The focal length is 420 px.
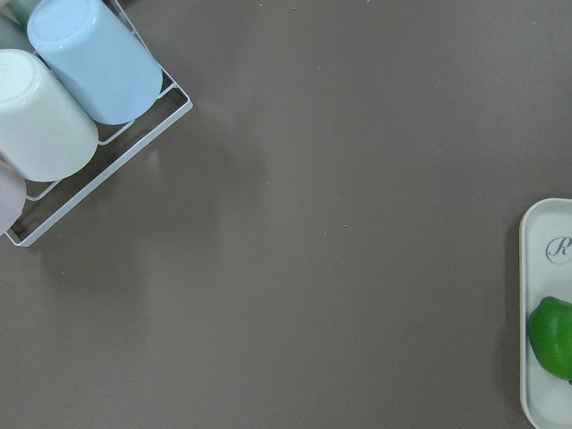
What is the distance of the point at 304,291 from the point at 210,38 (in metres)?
0.292

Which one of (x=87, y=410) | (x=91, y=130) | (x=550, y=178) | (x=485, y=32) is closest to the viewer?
(x=91, y=130)

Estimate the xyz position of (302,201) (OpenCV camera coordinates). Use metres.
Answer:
(0.016, -0.016, 0.423)

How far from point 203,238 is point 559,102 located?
39.6 centimetres

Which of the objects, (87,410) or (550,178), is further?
(550,178)

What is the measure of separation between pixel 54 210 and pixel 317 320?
29.1cm

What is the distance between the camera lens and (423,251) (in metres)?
0.411

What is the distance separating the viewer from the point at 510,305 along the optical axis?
0.399 m

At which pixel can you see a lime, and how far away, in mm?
(552, 338), 356 mm

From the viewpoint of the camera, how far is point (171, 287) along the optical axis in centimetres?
41.1

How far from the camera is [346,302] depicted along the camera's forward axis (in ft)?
1.325

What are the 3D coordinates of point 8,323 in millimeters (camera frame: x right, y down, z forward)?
(-275, 106, 409)

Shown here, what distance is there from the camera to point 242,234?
418 millimetres

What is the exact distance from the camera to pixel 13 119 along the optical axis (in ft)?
0.948

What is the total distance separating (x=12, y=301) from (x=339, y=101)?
39.0 cm

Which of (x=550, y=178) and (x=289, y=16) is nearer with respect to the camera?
(x=550, y=178)

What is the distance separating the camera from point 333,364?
1.294ft

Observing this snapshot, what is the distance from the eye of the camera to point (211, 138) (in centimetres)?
43.7
